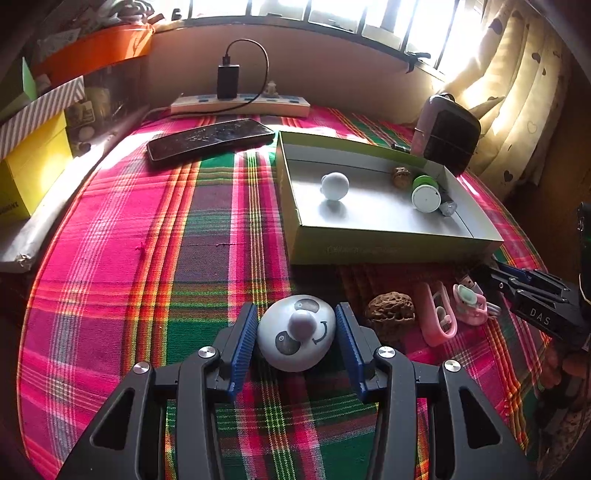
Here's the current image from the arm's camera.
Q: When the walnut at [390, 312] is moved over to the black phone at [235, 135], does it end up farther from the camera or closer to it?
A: farther
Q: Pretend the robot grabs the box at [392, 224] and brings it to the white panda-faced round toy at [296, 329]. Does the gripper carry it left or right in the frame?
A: left
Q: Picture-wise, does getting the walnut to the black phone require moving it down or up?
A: up
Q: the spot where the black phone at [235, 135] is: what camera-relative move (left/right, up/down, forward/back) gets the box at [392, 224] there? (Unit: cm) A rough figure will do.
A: left: 17 cm, up: 12 cm, forward: 5 cm
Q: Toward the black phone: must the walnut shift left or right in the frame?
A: left
